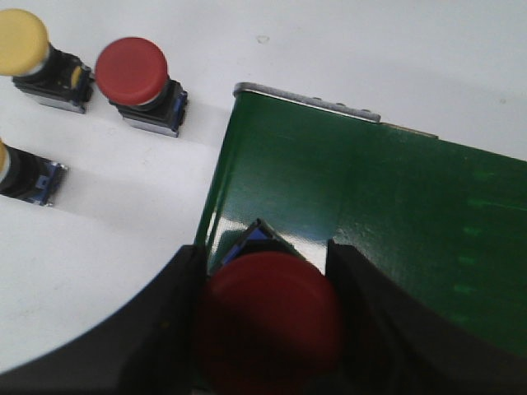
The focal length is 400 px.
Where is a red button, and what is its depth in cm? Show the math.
Location: (270, 318)
Edge pixels: (208, 281), (319, 375)
Size in the image = sqrt((319 - 208)^2 + (375 - 281)^2) = 145 px
True size: about 3.5 cm
Depth = focal length * true size / size in the image = 400 * 3.5 / 145 = 9.7 cm
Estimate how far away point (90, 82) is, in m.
0.29
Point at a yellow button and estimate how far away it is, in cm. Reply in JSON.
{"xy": [20, 43], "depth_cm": 21.6}
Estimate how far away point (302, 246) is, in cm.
20.5
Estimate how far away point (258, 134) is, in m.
0.21
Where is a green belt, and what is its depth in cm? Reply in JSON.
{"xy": [355, 222], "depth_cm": 20.8}
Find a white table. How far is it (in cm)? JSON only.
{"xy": [124, 239], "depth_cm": 27.2}
